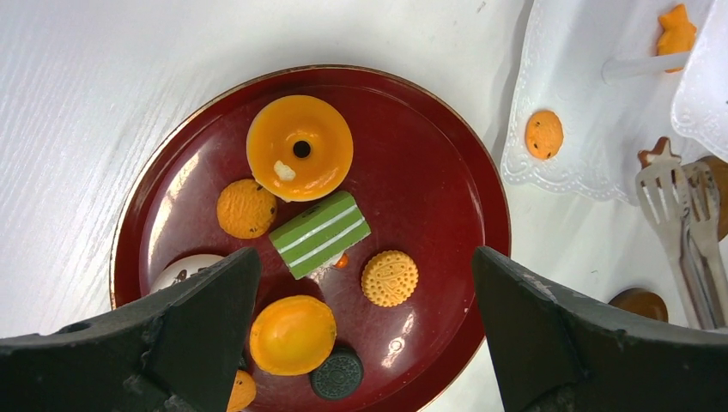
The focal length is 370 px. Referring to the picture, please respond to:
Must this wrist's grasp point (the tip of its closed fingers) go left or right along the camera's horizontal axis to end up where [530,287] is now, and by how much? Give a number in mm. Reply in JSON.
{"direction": "right", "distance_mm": 44}

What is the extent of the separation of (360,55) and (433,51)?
6.0cm

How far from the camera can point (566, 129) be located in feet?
1.14

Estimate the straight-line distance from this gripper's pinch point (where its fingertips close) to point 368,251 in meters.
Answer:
0.16

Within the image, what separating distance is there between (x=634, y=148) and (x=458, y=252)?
0.723 feet

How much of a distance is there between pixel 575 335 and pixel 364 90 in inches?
9.32

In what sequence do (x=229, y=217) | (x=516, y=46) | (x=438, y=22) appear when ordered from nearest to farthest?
(x=229, y=217) < (x=438, y=22) < (x=516, y=46)

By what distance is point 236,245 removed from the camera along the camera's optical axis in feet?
0.88

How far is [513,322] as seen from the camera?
107 mm

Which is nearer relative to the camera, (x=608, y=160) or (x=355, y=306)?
(x=355, y=306)

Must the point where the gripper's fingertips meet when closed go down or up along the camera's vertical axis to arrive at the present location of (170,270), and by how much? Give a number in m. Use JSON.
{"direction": "down", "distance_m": 0.023}

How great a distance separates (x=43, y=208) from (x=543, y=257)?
1.343ft

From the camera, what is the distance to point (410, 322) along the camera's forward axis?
13.07 inches

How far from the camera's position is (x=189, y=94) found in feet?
0.80

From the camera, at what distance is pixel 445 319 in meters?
0.34

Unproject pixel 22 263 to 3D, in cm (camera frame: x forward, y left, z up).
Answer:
(23.3, 22.0, -3.6)

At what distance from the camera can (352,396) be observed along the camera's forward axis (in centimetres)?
32.7

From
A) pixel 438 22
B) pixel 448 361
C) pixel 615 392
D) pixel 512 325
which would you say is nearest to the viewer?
pixel 615 392

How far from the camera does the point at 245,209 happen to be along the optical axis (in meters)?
0.26

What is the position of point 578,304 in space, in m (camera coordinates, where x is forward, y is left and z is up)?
(0.087, -0.049, -0.023)

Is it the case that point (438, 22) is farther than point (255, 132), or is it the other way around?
point (438, 22)

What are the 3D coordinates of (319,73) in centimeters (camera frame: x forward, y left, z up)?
(25.2, 3.4, 9.1)

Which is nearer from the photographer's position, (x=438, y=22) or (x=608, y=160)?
(x=438, y=22)

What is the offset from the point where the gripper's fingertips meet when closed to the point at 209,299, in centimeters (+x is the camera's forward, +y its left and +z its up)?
(-4.8, 4.2, -0.7)

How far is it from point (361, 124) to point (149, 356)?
0.762ft

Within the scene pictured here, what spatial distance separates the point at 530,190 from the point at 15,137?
0.39m

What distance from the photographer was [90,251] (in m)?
0.24
